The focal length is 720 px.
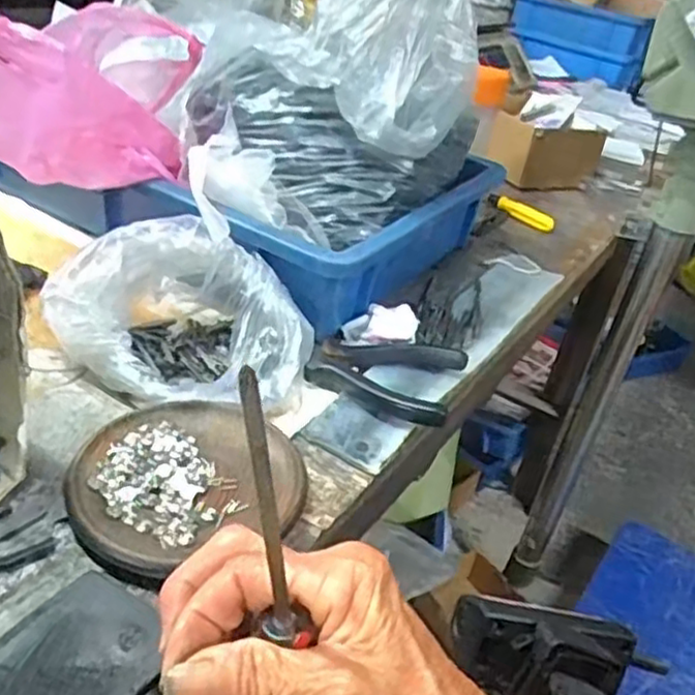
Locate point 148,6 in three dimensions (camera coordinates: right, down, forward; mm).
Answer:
(-169, -289, 612)

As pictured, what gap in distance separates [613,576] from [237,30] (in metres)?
0.898

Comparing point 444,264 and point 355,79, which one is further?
point 444,264

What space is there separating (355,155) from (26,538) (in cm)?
33.9

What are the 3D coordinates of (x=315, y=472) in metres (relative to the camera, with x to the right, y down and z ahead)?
(-0.017, 0.068, 0.397)

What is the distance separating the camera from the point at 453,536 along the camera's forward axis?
1.238 m

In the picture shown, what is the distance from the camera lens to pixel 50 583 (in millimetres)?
310

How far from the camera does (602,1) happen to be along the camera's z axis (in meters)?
1.504

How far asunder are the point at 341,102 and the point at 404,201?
0.085m

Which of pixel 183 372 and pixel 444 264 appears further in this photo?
pixel 444 264

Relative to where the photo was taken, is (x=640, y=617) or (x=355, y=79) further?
(x=640, y=617)

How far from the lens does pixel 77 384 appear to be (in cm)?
42.6

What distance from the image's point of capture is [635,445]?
154.8cm

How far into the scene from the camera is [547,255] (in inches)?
27.02

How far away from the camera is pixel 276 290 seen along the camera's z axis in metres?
0.463

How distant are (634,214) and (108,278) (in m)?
0.582

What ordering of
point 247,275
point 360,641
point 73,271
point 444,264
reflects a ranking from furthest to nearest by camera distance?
point 444,264 > point 247,275 > point 73,271 > point 360,641

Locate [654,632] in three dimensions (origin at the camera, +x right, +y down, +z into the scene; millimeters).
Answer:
(426, 395, 1002)

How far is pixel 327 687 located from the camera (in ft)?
0.699

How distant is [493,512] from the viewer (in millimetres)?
1308

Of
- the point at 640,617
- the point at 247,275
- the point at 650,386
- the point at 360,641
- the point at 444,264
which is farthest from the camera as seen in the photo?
the point at 650,386

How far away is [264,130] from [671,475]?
1.271 m

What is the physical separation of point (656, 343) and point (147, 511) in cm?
167.2
